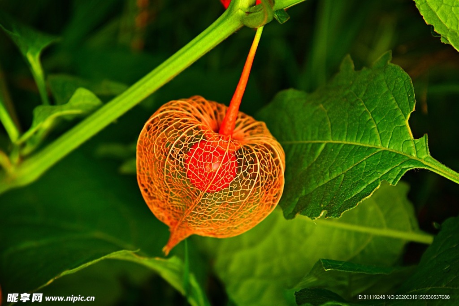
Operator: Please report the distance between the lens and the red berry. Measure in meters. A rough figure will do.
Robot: Close to 0.20 meters.
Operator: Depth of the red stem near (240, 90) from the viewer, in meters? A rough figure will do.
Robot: Depth: 0.20 meters.
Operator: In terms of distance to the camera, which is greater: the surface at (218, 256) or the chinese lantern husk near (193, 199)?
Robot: I think the surface at (218, 256).
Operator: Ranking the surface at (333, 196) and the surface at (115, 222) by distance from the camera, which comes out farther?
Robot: The surface at (115, 222), I'd say.
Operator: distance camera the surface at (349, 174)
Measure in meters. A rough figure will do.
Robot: It's roughly 0.21 meters from the lens.
